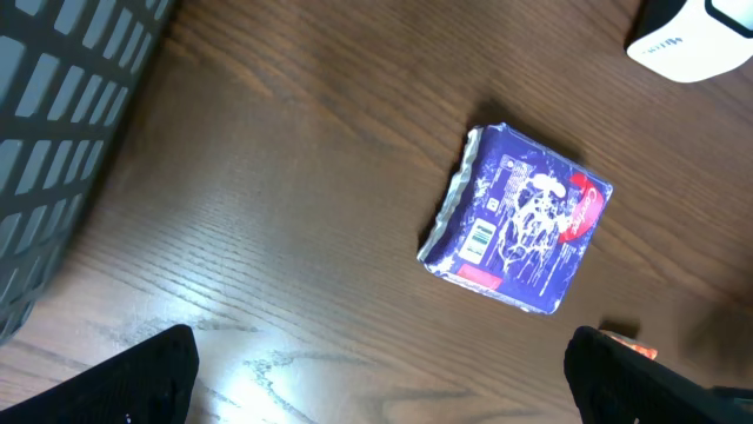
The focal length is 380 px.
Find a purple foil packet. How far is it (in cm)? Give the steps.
Pixel: (506, 245)
Edges: (481, 293), (546, 148)
Size in the image = sqrt((546 - 481)^2 + (293 - 148)^2) = 159 px
Actual size ≈ 12.6 cm
Depth = focal length * actual size / size in the image = 380 * 12.6 / 159 = 30.1 cm
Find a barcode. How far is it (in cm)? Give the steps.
Pixel: (482, 230)
Edges: (468, 261), (487, 222)
Size in the image = sqrt((487 - 468)^2 + (261 - 222)^2) = 43 px
Actual size ≈ 3.4 cm
Depth = focal length * actual size / size in the image = 380 * 3.4 / 43 = 30.0 cm
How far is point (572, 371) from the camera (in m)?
0.093
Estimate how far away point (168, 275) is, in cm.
29.9
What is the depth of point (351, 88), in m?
0.313
